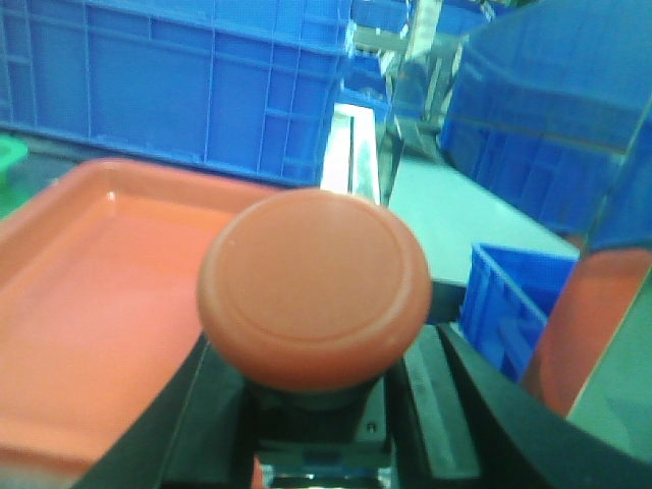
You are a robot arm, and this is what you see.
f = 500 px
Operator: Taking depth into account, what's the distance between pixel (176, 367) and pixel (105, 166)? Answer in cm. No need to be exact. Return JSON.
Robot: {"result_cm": 26}
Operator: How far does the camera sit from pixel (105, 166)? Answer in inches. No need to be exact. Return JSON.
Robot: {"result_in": 20}
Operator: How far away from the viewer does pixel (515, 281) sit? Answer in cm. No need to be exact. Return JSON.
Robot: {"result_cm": 97}
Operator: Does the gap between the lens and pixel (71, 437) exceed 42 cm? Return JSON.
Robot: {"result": false}
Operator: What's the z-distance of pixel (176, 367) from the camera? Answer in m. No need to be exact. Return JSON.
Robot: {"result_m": 0.33}
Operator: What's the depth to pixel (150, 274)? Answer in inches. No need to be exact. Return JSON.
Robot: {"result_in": 16}
